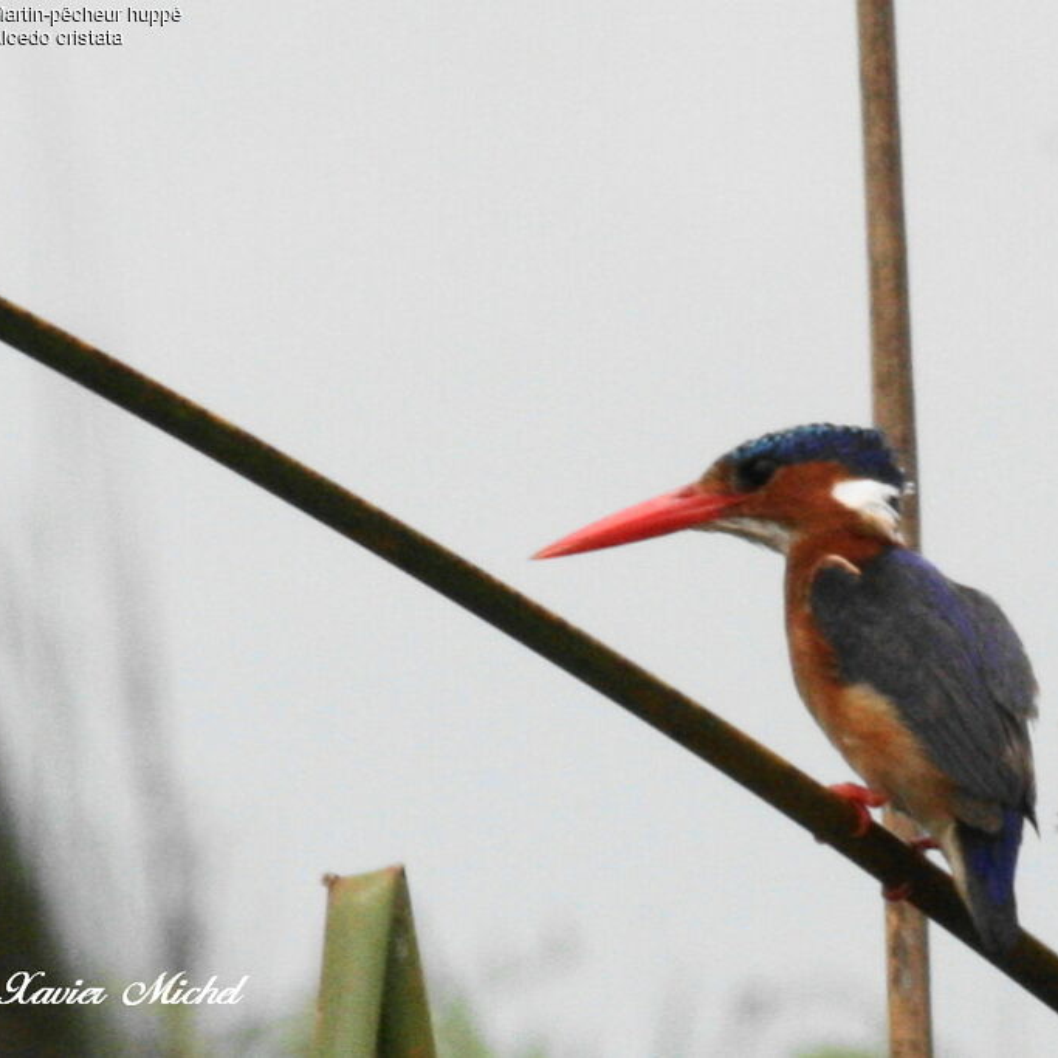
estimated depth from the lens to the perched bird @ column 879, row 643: 48.7 centimeters
